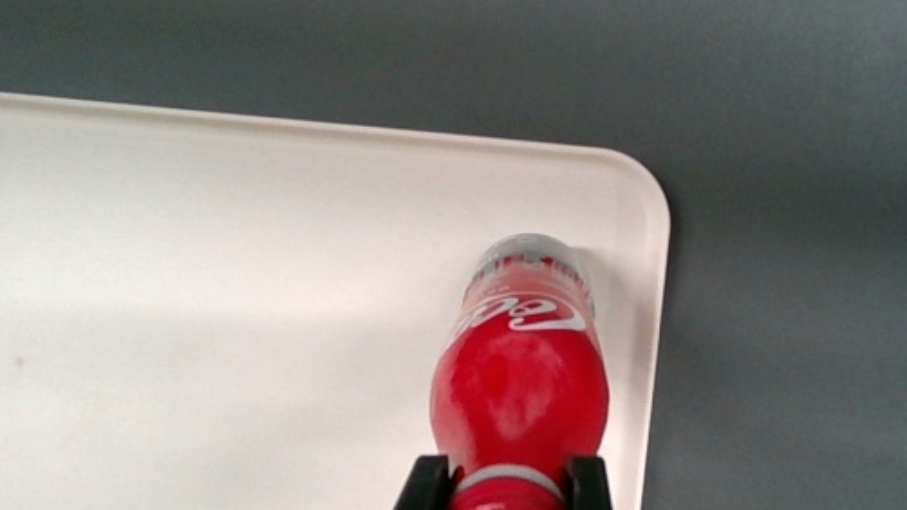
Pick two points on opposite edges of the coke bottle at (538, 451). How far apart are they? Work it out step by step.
Actual size ≈ 3.8 cm
Opposite edges: (439, 451), (597, 451)
Size in the image = 597 - 439 = 158 px
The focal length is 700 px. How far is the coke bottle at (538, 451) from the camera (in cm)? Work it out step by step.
Depth = focal length * actual size / size in the image = 700 * 3.8 / 158 = 16.8 cm
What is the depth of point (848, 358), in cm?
33.0
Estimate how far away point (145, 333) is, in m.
0.337
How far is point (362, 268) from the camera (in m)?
0.334
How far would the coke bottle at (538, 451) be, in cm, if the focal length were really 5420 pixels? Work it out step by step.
Depth = focal length * actual size / size in the image = 5420 * 3.8 / 158 = 130.4 cm
